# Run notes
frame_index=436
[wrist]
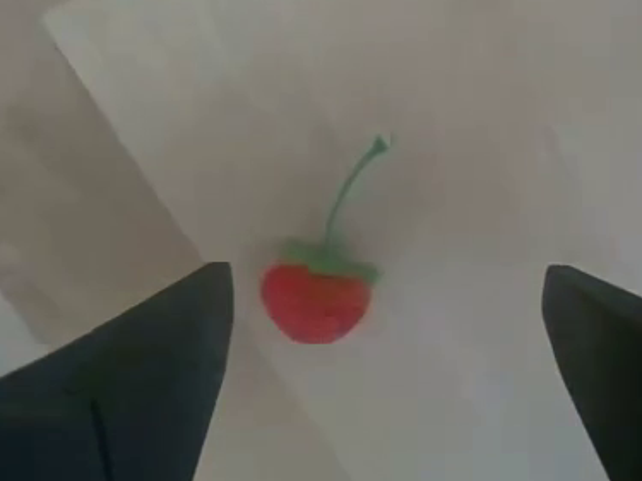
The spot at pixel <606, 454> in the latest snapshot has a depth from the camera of 9.0 centimetres.
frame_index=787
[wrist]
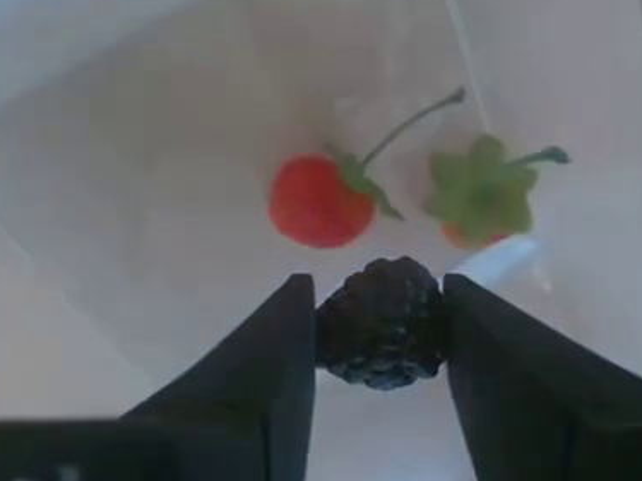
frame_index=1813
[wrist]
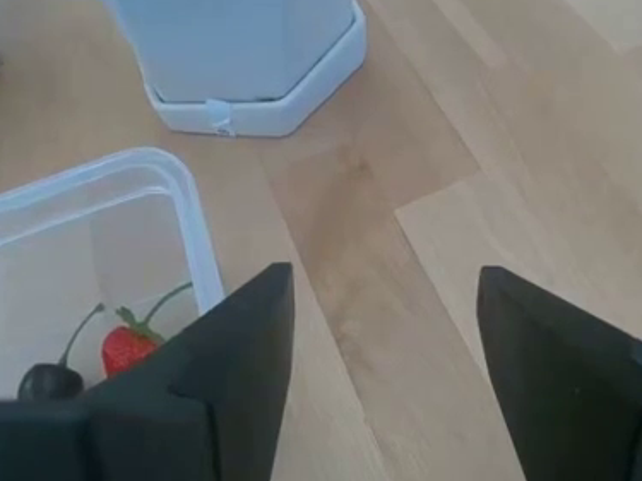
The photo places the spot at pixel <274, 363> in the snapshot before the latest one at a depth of 7.0 centimetres.
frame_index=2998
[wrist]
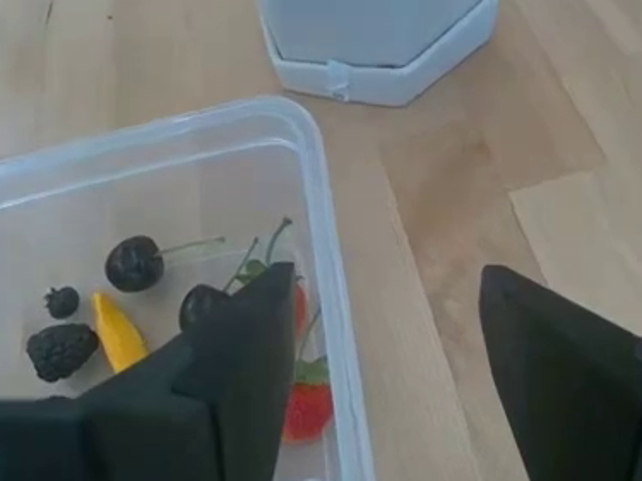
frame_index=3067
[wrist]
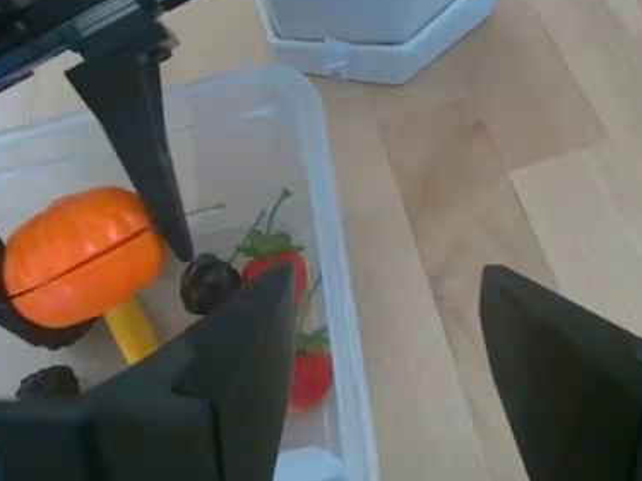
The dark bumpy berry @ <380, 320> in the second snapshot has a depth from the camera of 10.3 centimetres.
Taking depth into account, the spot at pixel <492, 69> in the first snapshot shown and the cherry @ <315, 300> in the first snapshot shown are 7.1 centimetres apart.
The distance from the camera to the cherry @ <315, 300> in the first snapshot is 14.2 centimetres.
